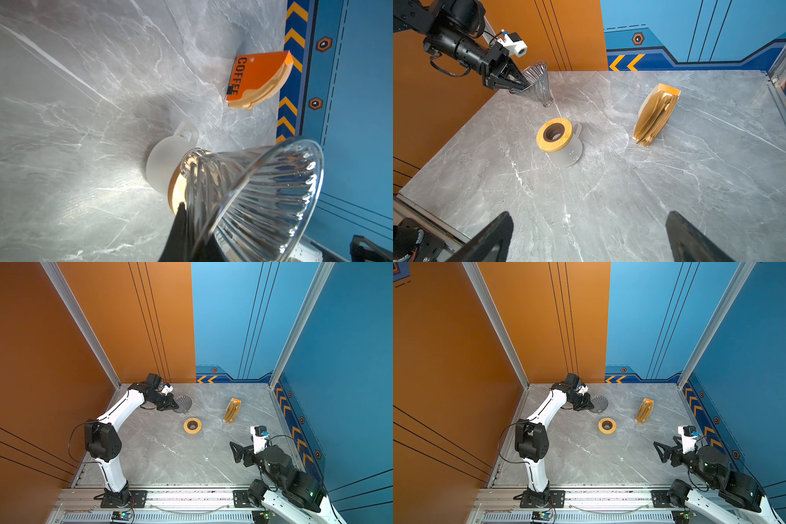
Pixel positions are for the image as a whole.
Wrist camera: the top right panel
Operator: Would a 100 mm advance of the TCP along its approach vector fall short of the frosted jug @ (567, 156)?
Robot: Yes.
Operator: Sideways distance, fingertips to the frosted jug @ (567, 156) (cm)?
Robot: Left 6.0 cm.
